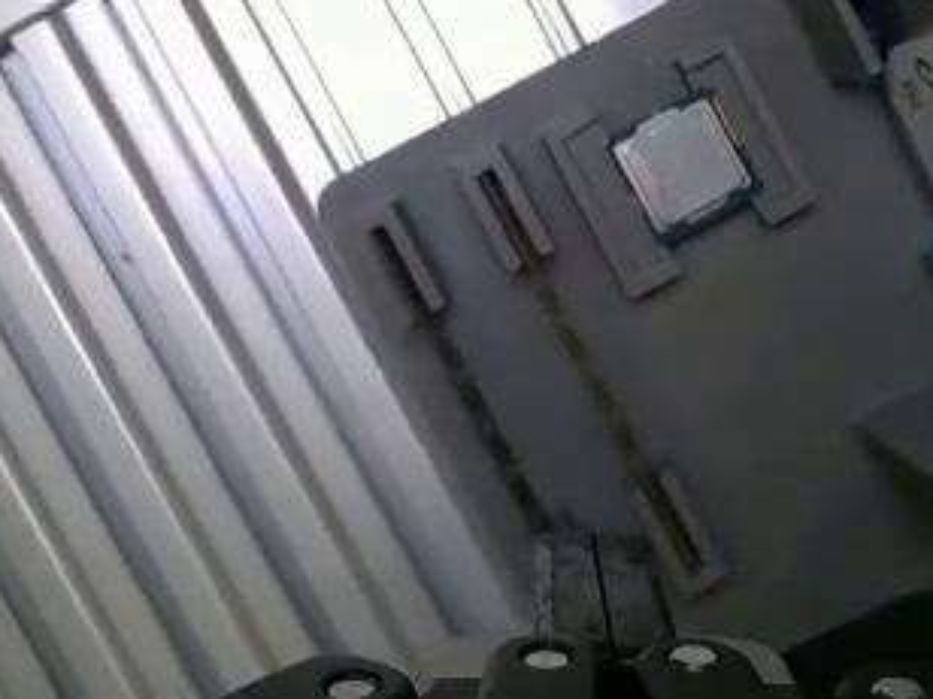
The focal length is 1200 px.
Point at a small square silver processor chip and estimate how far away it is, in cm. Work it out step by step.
Location: (683, 170)
Opposite edges: (634, 192), (731, 137)
Size in pixels = sqrt((731 - 634)**2 + (192 - 137)**2) = 112 px
Actual size ~ 3.4 cm
Depth = focal length * actual size / size in pixels = 1200 * 3.4 / 112 = 36.4 cm
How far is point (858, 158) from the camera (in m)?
0.371
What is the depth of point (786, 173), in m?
0.362
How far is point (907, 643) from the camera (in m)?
0.328
